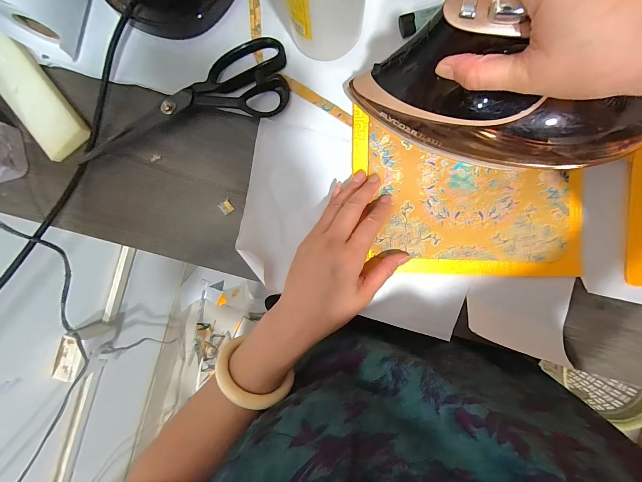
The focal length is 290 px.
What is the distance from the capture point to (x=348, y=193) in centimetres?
29.5

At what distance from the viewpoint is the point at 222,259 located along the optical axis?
0.319 m

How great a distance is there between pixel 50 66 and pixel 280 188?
0.311 meters

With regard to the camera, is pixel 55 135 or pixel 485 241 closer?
pixel 485 241

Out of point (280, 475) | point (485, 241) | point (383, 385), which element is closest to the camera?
point (280, 475)

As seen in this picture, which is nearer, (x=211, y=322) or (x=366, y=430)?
(x=366, y=430)

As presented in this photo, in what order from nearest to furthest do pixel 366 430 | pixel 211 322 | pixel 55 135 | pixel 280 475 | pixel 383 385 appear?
1. pixel 280 475
2. pixel 366 430
3. pixel 383 385
4. pixel 55 135
5. pixel 211 322

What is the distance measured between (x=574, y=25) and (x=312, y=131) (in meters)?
0.223

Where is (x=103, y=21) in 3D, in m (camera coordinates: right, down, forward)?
(-0.263, -0.266, 0.353)

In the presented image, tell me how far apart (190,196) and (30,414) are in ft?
1.723

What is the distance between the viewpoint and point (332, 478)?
166mm

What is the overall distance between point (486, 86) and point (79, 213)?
1.337ft

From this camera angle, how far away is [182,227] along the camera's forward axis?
332 mm

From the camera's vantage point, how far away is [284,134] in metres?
0.324

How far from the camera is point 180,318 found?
3.222 feet

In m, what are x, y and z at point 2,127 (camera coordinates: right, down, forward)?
(-0.353, -0.126, 0.322)

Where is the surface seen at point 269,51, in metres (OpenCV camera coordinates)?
(-0.057, -0.212, 0.326)

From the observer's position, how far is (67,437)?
1.931ft

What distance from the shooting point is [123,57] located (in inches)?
13.34

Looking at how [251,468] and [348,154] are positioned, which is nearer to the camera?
[251,468]

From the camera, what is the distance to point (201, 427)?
0.940 ft

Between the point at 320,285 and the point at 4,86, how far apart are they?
1.401ft

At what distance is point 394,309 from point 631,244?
0.245 metres
